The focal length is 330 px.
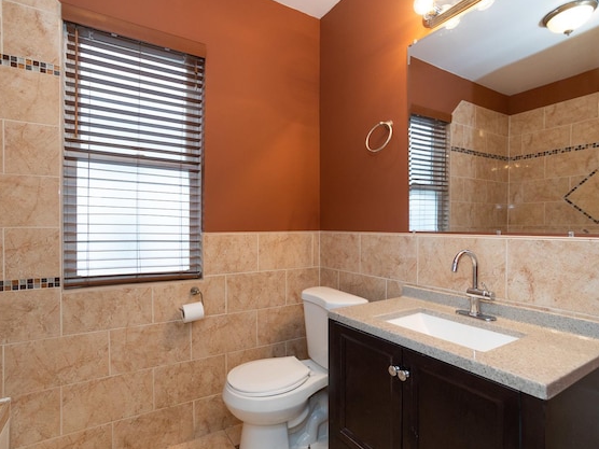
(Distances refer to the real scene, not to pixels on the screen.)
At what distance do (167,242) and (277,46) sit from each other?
150 cm

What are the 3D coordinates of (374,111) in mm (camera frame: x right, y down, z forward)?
(447, -677, 1964)

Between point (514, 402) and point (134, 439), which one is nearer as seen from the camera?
point (514, 402)

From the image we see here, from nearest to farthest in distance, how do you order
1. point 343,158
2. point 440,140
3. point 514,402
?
point 514,402 → point 440,140 → point 343,158

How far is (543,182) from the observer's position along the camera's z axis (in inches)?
49.5

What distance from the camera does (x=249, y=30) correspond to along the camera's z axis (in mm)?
2125

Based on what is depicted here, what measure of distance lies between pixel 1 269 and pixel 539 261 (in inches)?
90.4

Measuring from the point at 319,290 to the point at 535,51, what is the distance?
58.9 inches

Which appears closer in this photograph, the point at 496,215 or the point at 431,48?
the point at 496,215

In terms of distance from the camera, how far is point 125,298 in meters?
1.74

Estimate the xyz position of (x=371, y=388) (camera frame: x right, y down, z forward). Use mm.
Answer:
(265, 608, 1215)

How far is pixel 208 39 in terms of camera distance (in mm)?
1983

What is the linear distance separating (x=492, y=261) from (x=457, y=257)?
0.50 feet

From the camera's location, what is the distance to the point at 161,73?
1.88 meters

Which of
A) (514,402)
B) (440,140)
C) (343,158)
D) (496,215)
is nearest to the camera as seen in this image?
(514,402)

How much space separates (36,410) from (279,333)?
4.33 ft

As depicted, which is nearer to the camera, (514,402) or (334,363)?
(514,402)

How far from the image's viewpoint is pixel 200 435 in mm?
1946

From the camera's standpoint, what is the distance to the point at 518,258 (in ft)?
4.26

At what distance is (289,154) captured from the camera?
2.30 meters

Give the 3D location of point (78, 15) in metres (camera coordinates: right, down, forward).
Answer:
(-1.10, -1.04, 1.62)

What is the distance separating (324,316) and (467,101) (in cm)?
129

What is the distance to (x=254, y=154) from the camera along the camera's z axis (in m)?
2.14
